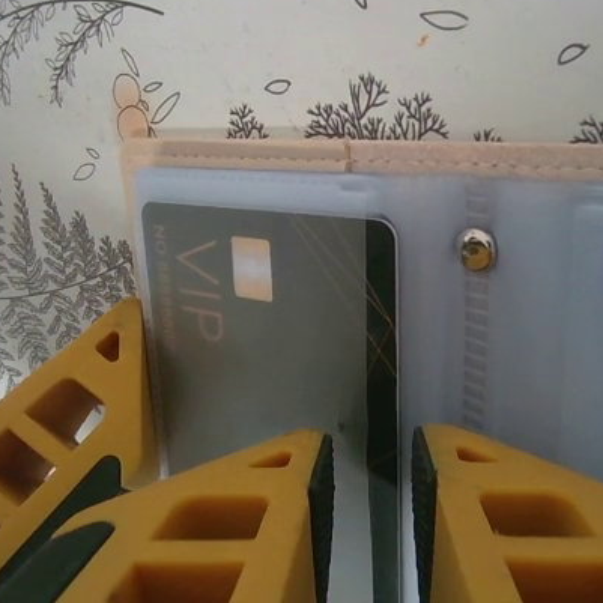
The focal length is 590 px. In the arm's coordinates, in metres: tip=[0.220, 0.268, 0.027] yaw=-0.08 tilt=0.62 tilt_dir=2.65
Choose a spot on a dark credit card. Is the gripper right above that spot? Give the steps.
Dark credit card: at (272, 333)
Where the gripper would land: (404, 429)
Gap right in the picture ≈ -0.026 m
Gap up in the picture ≈ 0.013 m
Picture right, in the arm's axes = (cos(yaw), sin(yaw)) = (cos(-0.08), sin(-0.08)) = (0.997, -0.080)
Picture up, in the arm's axes = (-sin(yaw), cos(yaw)) = (0.080, 0.997)
Move = gap right × picture right + gap up × picture up = -0.026 × (0.997, -0.080) + 0.013 × (0.080, 0.997) = (-0.025, 0.015) m
Goal = tip + move = (0.220, 0.268) + (-0.025, 0.015) = (0.195, 0.283) m
Length of the move = √((-0.025)² + 0.015²) = 0.029 m
Lined up (within 0.02 m)? 0.029 ≥ 0.02, so no
